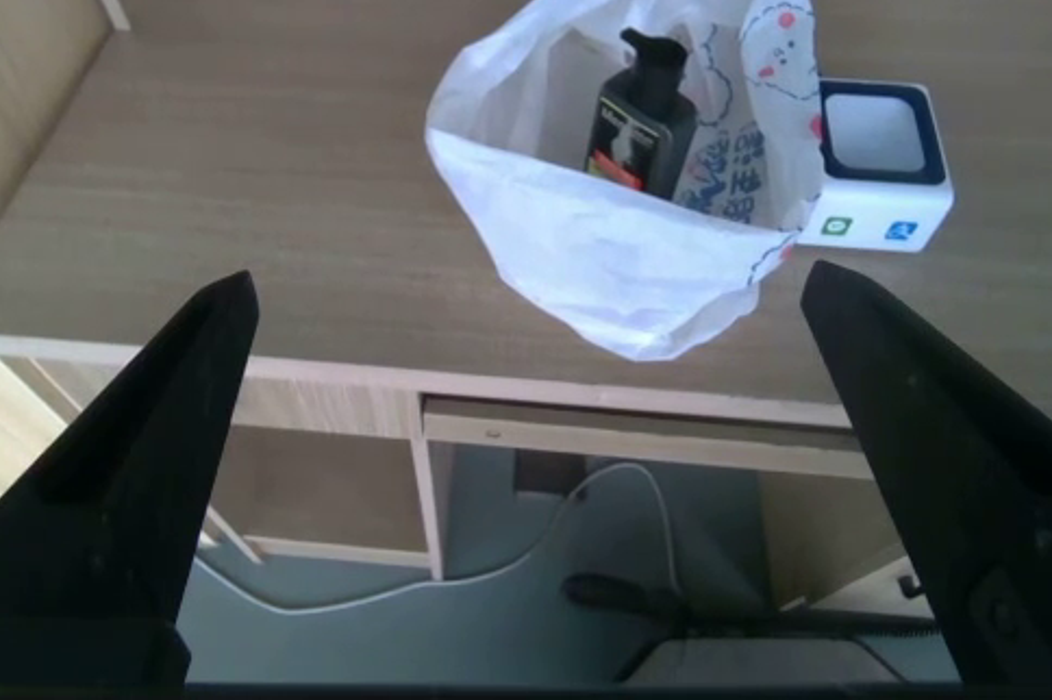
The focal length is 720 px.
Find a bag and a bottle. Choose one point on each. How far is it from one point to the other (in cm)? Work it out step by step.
Bag: pixel (642, 266), depth ~ 42.4 cm
Bottle: pixel (646, 114), depth ~ 45.5 cm
Difference in the image plane ~ 9.9 cm
Depth difference = 45.5 - 42.4 = 3.1 cm
Total distance = sqrt(difference in the image plane**2 + depth difference**2) = sqrt(9.9**2 + 3.1**2) = 10.4 cm
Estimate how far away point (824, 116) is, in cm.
51.1
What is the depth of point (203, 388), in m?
0.110
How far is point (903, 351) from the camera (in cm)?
10.2
